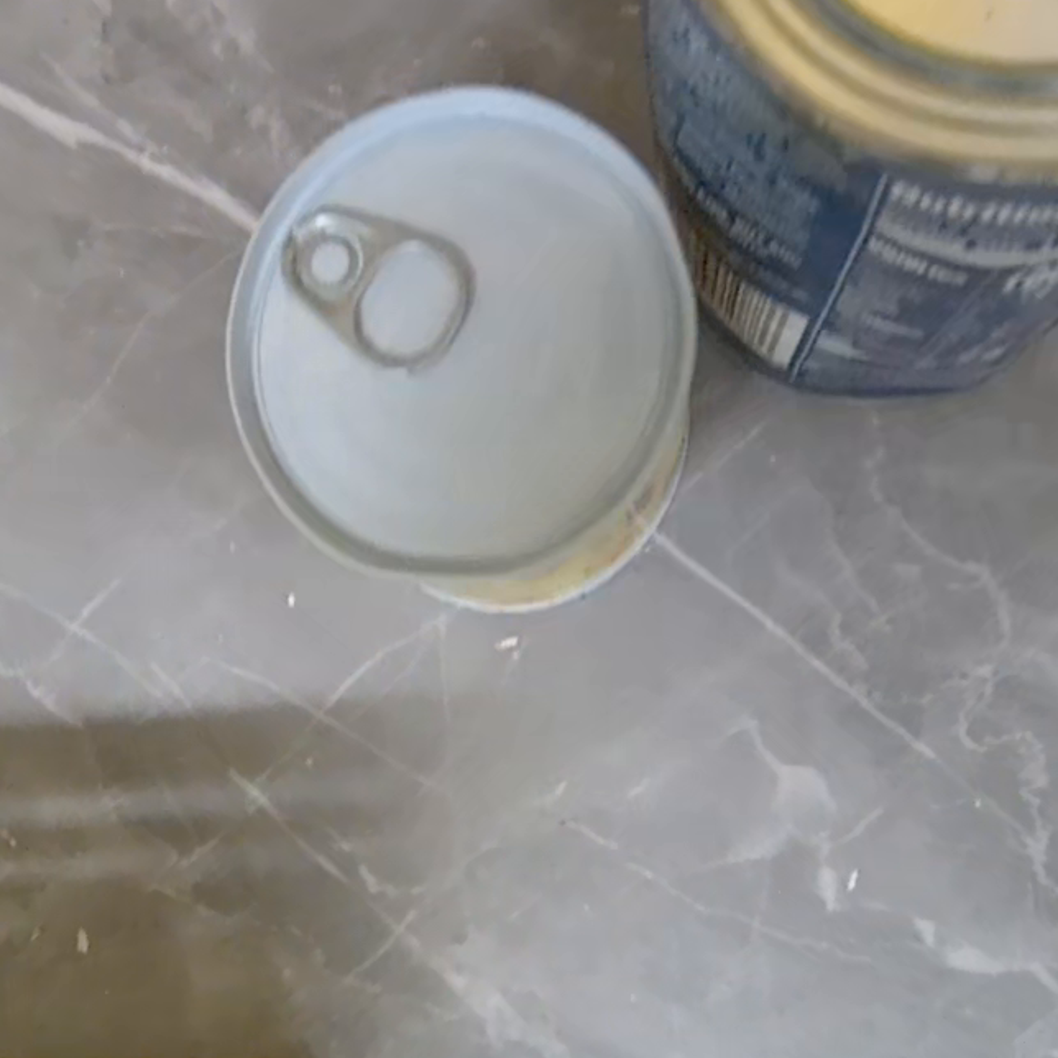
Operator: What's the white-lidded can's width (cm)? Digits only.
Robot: 7.6
